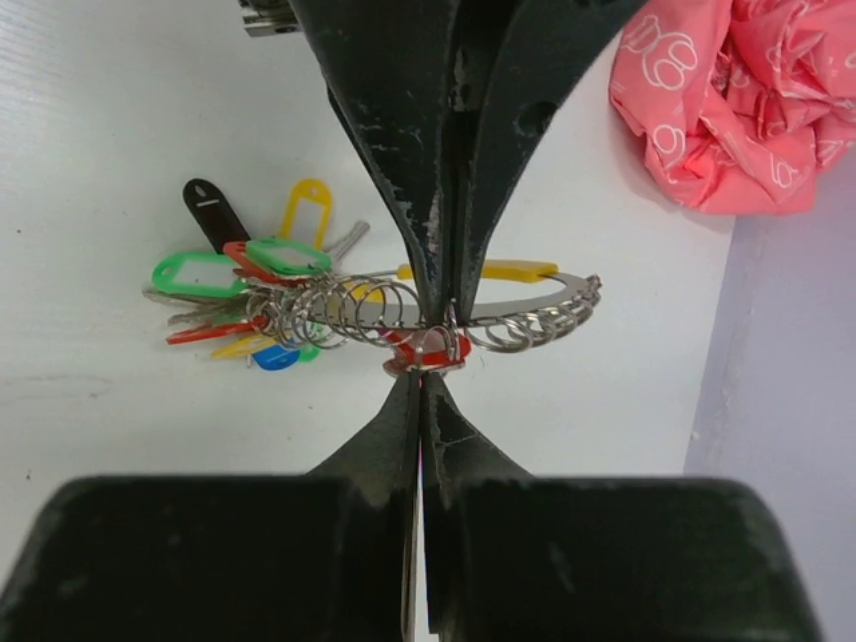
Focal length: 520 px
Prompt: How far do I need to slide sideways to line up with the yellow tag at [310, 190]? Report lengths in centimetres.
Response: left: 5.9

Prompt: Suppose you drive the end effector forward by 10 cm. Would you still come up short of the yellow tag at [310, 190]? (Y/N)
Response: Y

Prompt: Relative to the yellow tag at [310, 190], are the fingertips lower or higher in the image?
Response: lower

